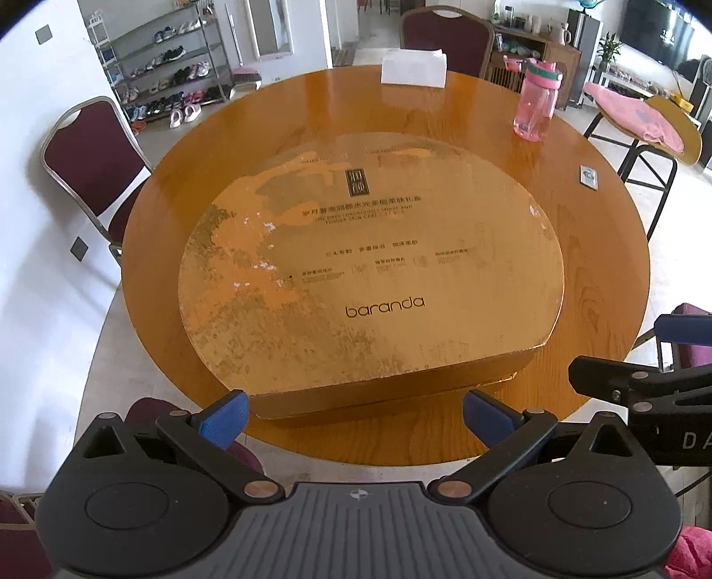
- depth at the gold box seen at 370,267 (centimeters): 26.6
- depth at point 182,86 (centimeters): 224.7
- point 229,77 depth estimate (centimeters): 231.6
